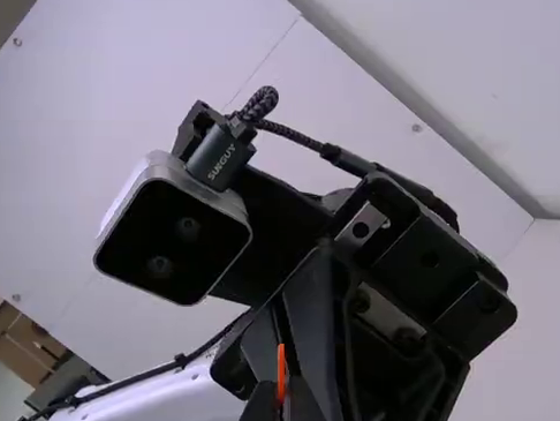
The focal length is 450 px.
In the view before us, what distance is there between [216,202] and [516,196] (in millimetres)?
884

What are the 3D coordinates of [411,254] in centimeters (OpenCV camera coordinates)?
(4.5, 1.5, 15.4)

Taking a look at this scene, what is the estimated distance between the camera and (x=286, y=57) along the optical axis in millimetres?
865

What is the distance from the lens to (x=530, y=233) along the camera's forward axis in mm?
876

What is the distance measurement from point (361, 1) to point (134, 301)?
2.182ft

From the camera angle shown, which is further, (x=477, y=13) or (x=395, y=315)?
(x=477, y=13)

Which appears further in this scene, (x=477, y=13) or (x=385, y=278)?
(x=477, y=13)

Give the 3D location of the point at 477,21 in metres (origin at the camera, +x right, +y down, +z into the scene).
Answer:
(0.250, -0.238, 0.581)

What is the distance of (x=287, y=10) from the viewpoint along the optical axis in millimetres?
863

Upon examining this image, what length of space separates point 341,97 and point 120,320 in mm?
601

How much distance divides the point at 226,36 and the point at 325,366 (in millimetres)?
835

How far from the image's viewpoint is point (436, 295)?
155mm

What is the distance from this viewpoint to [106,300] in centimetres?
86.0

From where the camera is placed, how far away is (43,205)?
0.854 metres

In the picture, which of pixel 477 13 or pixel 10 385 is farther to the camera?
pixel 10 385

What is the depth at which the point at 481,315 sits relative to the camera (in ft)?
0.486

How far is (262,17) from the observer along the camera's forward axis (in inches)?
33.90

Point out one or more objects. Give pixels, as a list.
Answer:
- tie (282, 374)
